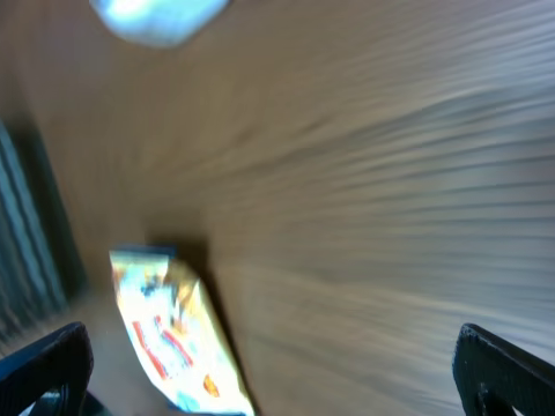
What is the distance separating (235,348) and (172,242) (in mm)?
137

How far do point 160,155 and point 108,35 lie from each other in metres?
0.148

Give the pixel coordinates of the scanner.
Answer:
[160,15]

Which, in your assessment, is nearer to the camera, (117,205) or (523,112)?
(523,112)

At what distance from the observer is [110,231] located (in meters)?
0.539

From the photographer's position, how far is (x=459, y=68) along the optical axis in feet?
0.640

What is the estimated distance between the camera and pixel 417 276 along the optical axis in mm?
240

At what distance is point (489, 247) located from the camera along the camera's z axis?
208 mm

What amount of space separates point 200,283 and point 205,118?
0.163 m

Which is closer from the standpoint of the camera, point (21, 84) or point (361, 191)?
point (361, 191)

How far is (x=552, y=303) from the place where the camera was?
0.195 metres

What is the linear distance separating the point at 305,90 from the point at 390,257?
0.127 meters

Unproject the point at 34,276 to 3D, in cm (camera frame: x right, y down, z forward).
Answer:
(-39.8, 11.2, 60.2)

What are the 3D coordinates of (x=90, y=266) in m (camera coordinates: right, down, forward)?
(-0.319, 0.100, 0.633)

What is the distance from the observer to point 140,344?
16.46 inches

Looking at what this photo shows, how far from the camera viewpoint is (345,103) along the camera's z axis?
243mm

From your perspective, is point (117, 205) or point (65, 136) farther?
point (65, 136)

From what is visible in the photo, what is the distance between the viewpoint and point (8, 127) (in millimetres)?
593
